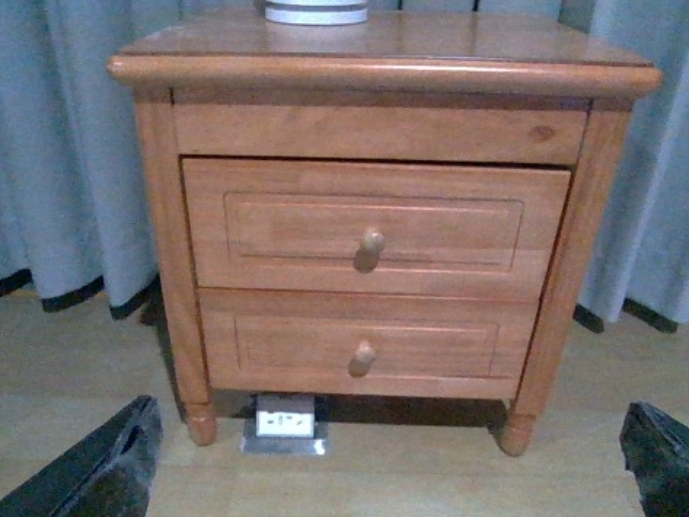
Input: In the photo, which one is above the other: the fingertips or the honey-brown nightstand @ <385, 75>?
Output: The honey-brown nightstand @ <385, 75>.
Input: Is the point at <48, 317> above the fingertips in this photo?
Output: Yes.
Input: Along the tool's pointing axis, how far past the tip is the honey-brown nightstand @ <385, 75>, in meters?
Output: 0.415 meters.
